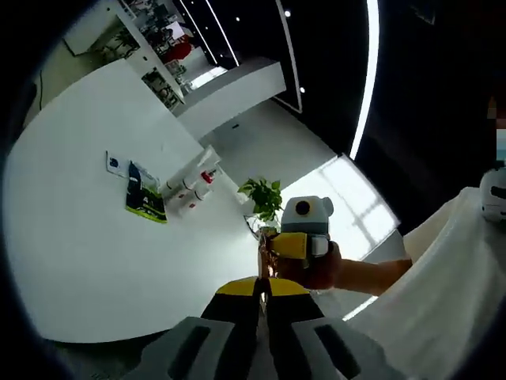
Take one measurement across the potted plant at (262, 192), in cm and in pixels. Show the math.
Real span ≈ 30.9 cm
Endpoints: (254, 180), (276, 211)
Span in pixels = √((276 - 254)² + (211 - 180)²) = 38 px
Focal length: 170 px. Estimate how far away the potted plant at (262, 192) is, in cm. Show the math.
Distance = focal length × real span / span in pixels = 170 × 30.9 / 38 = 138.2 cm
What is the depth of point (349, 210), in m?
2.520
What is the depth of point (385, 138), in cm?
186.4
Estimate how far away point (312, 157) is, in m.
2.945
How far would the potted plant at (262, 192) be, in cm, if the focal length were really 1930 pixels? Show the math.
Distance = focal length × real span / span in pixels = 1930 × 30.9 / 38 = 1569.4 cm
